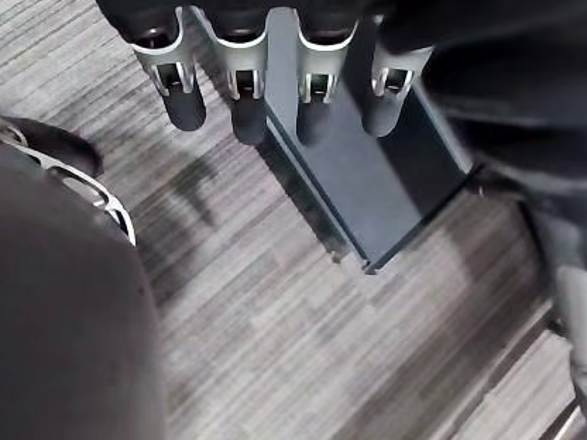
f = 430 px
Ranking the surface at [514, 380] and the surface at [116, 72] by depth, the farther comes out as the surface at [514, 380].
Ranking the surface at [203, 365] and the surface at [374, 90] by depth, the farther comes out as the surface at [203, 365].
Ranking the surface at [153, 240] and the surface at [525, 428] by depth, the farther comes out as the surface at [525, 428].
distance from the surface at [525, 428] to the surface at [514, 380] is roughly 14.7 cm
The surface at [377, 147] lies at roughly 59.9 cm from the camera.
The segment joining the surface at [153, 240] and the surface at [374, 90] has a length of 51.3 cm.
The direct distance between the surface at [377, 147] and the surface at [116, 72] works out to 35.6 cm.
